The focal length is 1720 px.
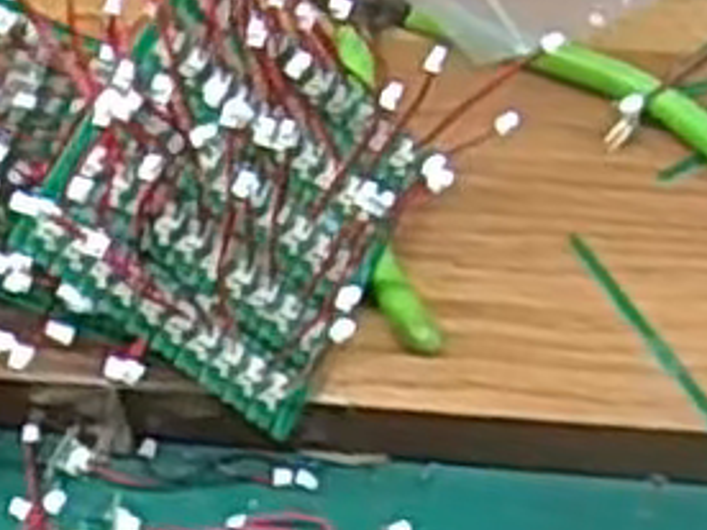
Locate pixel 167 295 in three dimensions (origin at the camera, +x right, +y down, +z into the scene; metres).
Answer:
(-0.043, 0.007, 0.401)

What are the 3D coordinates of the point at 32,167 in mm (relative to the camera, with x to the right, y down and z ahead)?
(-73, -22, 397)

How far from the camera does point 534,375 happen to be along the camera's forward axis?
16.62 inches

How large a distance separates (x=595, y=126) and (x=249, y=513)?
13.8cm

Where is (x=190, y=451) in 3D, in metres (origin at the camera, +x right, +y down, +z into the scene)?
(-0.042, 0.048, 0.451)

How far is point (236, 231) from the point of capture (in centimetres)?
40.9

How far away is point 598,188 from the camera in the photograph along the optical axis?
17.90 inches

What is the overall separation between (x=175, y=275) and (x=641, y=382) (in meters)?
0.115

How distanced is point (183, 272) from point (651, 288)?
120 mm

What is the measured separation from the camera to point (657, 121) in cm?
46.4

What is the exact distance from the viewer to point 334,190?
427 millimetres

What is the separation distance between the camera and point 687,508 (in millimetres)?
425

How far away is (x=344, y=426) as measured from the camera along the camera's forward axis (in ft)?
1.417

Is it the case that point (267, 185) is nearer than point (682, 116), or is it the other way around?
point (267, 185)

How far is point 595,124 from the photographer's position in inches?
18.28

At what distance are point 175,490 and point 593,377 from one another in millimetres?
110

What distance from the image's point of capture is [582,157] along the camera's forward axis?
1.511ft

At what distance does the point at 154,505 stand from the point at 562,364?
0.356ft

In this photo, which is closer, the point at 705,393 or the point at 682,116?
the point at 705,393

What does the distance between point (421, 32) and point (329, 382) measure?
11.8 cm
